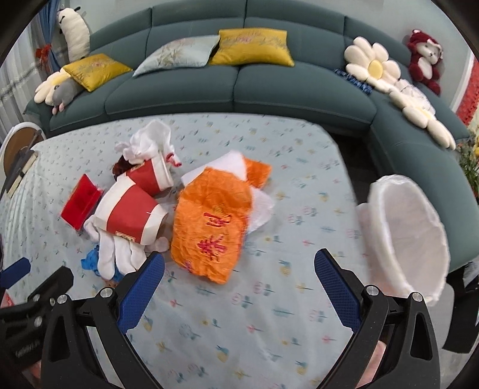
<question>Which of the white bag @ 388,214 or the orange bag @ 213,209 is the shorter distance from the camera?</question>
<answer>orange bag</answer>
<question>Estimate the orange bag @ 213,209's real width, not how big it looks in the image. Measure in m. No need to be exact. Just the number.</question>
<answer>0.09</answer>
